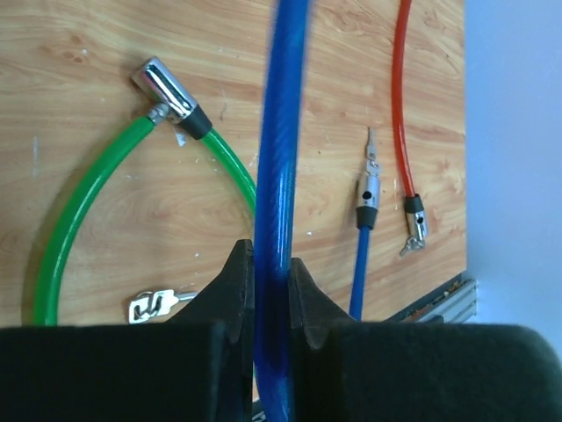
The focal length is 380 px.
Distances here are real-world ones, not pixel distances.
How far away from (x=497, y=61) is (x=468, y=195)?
265 millimetres

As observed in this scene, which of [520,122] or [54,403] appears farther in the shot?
[520,122]

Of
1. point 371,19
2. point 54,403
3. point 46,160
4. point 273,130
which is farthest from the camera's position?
point 371,19

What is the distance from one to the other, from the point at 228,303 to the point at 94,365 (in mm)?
61

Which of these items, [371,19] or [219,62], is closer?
[219,62]

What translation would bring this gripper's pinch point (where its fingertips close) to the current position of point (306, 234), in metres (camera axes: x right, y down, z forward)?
(0.027, 0.003, 0.229)

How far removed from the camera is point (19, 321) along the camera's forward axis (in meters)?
0.201

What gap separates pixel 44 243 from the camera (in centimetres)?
21.0

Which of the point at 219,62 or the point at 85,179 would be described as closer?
the point at 85,179

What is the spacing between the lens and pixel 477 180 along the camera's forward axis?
77.8 cm

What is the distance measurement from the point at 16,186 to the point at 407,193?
1.491ft

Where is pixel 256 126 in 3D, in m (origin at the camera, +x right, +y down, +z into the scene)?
(-0.021, -0.072, 0.325)

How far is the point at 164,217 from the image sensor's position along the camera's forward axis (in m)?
0.264

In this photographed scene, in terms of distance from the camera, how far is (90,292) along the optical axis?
0.228 metres

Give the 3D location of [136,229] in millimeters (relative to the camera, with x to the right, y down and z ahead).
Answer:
(-95, 12, 249)

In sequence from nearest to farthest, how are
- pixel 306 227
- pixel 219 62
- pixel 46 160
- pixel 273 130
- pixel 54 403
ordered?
pixel 54 403
pixel 273 130
pixel 46 160
pixel 219 62
pixel 306 227

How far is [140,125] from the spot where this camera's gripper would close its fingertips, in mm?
140

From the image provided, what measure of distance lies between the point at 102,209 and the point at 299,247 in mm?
192

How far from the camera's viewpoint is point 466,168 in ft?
2.586

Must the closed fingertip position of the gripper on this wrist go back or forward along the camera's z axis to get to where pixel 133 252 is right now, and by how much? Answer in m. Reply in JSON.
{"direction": "forward", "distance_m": 0.098}

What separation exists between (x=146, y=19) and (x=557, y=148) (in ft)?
2.401

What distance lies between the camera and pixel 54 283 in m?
0.203

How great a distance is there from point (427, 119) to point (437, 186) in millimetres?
114

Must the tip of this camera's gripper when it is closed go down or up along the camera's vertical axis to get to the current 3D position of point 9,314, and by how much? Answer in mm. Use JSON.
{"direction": "down", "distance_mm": 35}

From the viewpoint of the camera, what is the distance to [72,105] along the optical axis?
0.716 feet

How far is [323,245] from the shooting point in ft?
1.308

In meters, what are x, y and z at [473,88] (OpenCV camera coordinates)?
(0.391, -0.248, 0.768)
